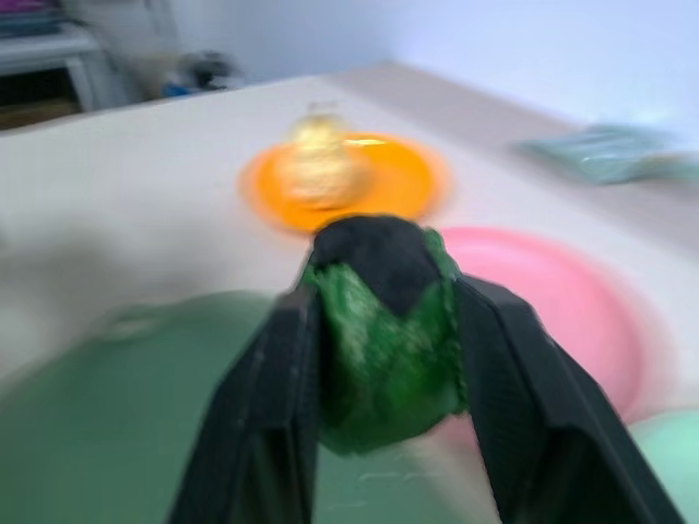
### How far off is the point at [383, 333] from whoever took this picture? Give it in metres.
Roughly 0.086 m from the viewpoint.

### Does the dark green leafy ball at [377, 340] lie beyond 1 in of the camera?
Yep.

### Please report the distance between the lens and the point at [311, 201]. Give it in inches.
15.6 in or so.

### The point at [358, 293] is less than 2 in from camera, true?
Nope.

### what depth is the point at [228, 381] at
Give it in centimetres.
Its depth is about 6.7 cm.

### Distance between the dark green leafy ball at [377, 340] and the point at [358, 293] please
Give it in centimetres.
Straight line: 1.0 cm.

